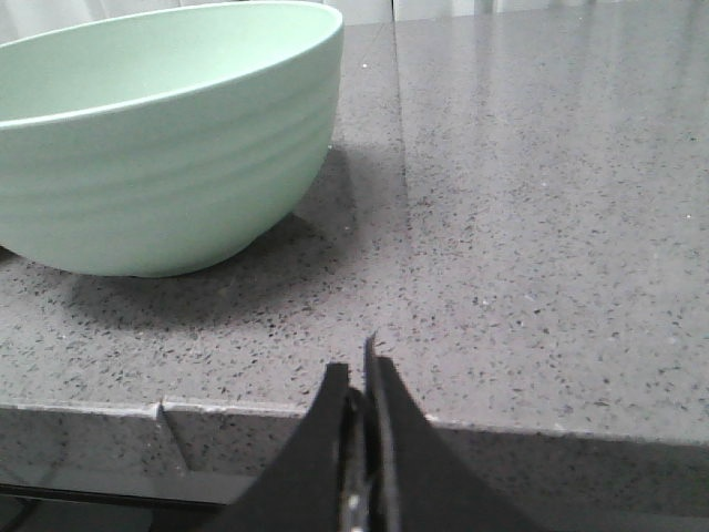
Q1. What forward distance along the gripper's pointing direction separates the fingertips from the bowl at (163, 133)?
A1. 81 millimetres

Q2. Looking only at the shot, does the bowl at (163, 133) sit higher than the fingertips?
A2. Yes

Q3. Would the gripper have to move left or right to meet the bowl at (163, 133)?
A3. Left

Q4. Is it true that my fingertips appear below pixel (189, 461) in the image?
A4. No

